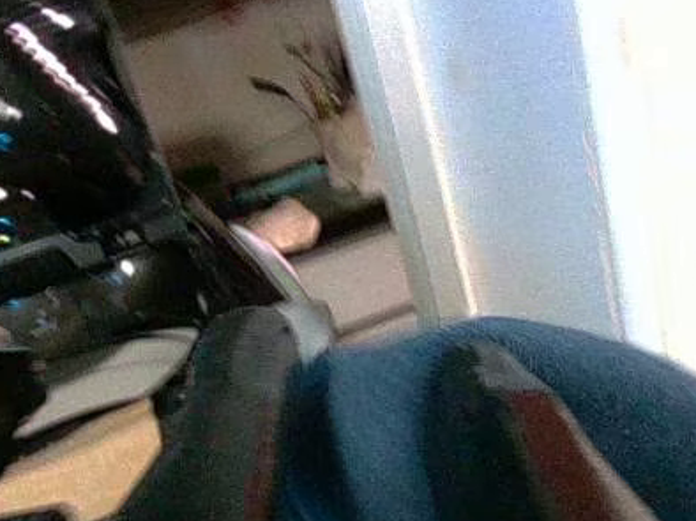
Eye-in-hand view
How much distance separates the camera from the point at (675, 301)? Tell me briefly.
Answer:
The point at (675, 301) sits about 266 mm away.
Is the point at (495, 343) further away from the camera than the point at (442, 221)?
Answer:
No
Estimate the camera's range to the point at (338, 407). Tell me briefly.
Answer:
Roughly 102 mm from the viewpoint.
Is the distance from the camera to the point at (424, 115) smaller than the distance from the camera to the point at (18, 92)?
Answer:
Yes
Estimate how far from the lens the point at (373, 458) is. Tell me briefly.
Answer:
It's roughly 99 mm from the lens.
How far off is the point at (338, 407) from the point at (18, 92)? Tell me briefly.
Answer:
706 mm
